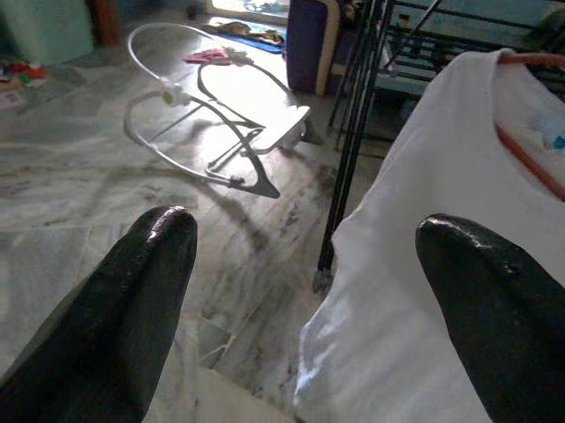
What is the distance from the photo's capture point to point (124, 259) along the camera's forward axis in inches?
2.75

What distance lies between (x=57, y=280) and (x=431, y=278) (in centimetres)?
101.3

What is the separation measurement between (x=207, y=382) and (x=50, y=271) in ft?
1.62

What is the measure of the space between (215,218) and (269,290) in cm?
29.6

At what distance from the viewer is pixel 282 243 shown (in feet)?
3.56

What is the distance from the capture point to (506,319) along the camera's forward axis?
6.7 cm

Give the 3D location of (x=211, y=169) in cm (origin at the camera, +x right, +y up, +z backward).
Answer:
(-25.8, 13.8, -125.7)

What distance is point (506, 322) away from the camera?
67mm

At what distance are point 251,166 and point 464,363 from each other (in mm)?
1239

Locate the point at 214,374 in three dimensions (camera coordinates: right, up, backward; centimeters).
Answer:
(-15.8, -36.7, -79.5)

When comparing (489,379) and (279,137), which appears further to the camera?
(279,137)

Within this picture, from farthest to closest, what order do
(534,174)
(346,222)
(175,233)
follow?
(346,222) → (534,174) → (175,233)

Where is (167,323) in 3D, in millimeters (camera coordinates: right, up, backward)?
(-27, -26, -82)

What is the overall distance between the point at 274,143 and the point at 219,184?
0.828ft

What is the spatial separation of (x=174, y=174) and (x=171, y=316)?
1.21m

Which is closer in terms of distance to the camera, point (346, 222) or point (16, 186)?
point (346, 222)

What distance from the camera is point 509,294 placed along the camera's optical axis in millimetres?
67

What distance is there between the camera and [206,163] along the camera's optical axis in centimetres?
129.0

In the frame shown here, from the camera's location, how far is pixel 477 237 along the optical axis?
0.267 ft

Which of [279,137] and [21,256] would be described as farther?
[279,137]

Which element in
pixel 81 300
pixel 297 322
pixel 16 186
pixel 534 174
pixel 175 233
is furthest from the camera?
pixel 16 186

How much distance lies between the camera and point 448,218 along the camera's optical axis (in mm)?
95

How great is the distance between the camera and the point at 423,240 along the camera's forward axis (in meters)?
0.10
